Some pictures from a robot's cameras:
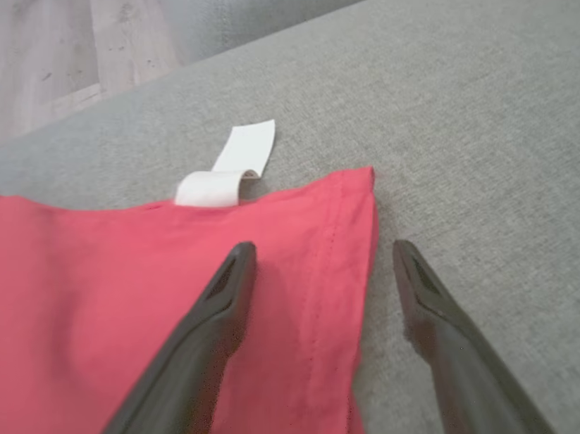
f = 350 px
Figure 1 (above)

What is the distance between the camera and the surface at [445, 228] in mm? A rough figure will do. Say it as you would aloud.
One hundred twenty millimetres
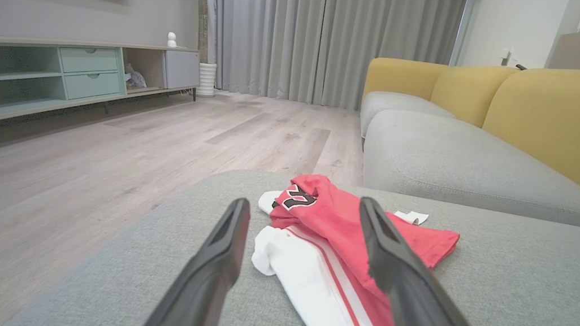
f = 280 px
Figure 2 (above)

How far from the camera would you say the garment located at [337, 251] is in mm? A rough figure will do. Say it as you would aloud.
Two hundred twenty-six millimetres
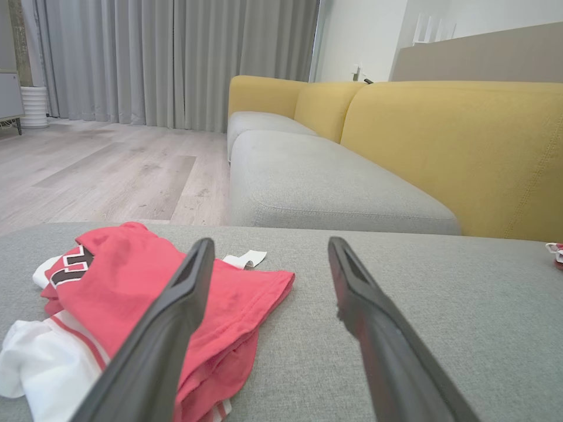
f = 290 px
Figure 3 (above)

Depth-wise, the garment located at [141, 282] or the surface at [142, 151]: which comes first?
The garment located at [141, 282]
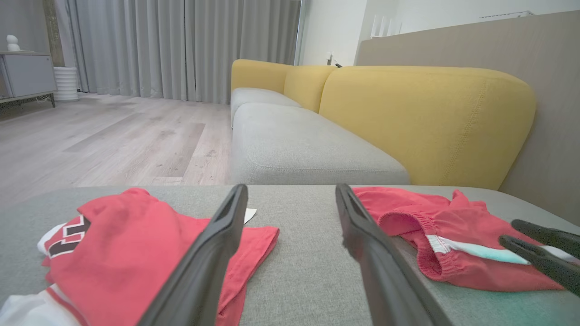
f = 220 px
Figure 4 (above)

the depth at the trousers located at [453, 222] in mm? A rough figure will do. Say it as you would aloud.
Two hundred fifty-one millimetres
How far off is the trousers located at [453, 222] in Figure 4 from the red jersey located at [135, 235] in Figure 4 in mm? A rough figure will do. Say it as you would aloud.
Three hundred twenty-eight millimetres
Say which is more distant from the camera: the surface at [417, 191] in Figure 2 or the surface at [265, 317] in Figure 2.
The surface at [417, 191] in Figure 2
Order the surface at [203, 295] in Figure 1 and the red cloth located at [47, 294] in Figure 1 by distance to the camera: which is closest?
The surface at [203, 295] in Figure 1
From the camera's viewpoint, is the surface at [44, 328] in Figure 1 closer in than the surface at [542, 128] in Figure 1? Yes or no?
Yes
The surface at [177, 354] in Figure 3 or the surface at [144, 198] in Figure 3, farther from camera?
The surface at [144, 198] in Figure 3
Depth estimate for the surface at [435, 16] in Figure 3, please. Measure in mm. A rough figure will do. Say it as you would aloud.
One thousand six hundred fifty-two millimetres
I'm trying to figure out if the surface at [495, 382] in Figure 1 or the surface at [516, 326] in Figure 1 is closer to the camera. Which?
The surface at [495, 382] in Figure 1
